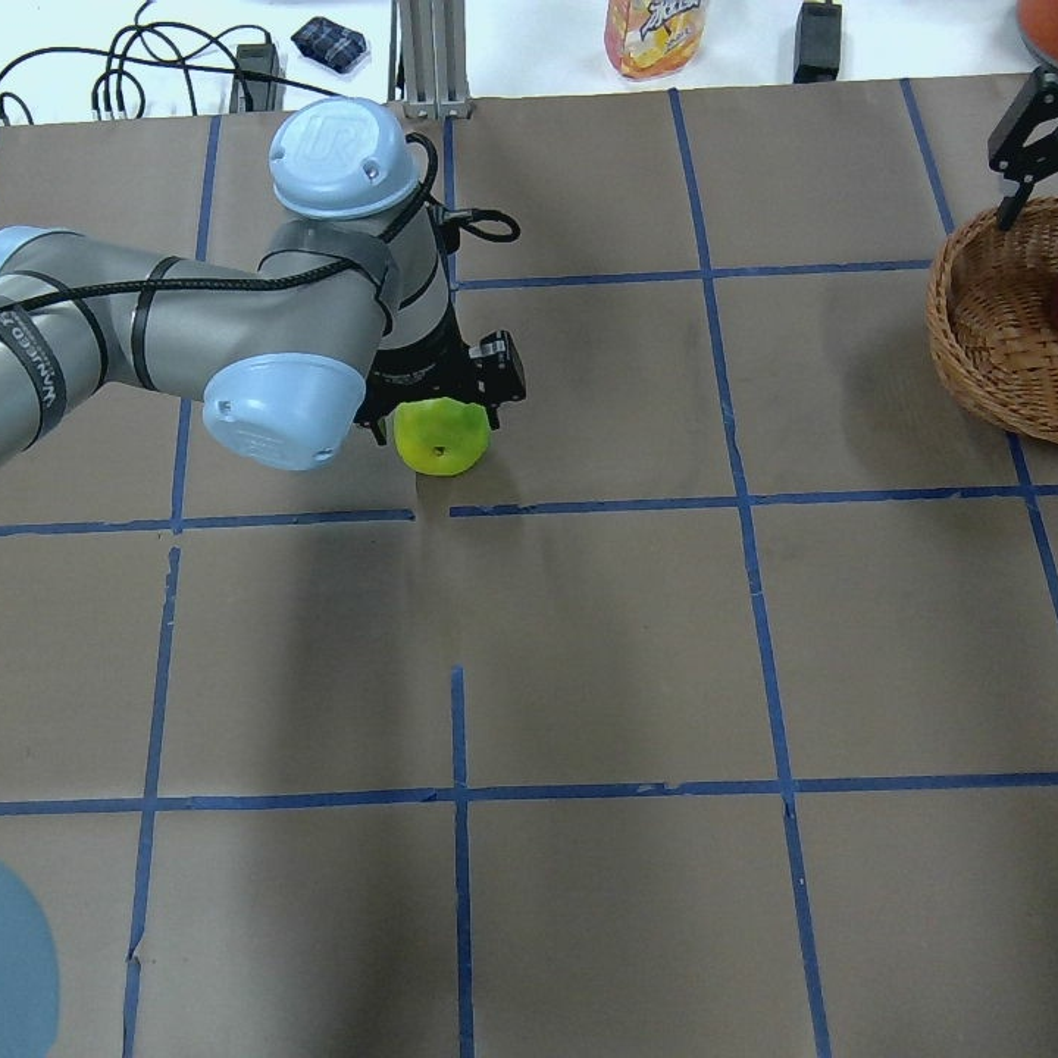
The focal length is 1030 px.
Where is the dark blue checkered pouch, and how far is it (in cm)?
(332, 47), 120.6 cm
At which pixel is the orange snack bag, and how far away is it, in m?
(644, 38), 1.138 m
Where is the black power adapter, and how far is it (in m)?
(817, 22), 1.169 m
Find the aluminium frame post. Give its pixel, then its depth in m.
(432, 33), 0.972 m
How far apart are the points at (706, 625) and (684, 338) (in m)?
0.28
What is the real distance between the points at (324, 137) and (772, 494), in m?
0.51
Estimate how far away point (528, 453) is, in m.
0.90
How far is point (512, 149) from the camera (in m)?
1.05
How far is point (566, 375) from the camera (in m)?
0.94
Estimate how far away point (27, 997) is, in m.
0.27
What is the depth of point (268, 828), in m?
0.78
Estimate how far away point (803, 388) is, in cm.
91.3
